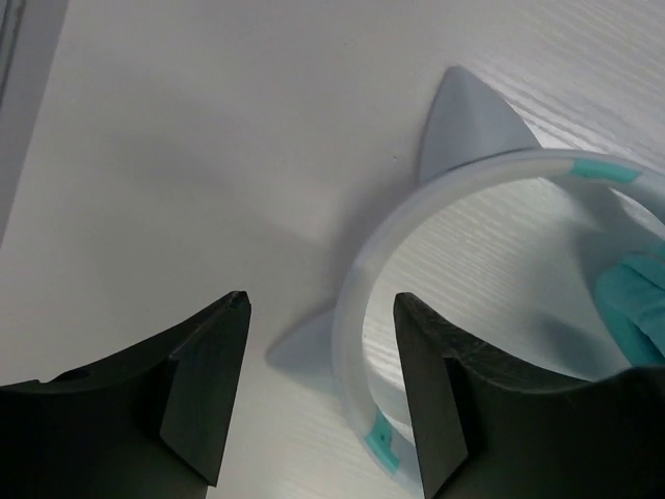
The pointed cat ear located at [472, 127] sits toward which compass direction, east or west, if this photo was taken with the camera level and looking south?

west

If you counted objects on each side of the photo's vertical midline, which side's count, left or right, would leave out the pointed cat ear?

left

If the ear cup were slid sideways to the nearer side edge of the photo, which edge would it reach, right or left?

right

If someone looks at a mirrored copy of this photo, which side, left or right, should they search for the ear cup?

left

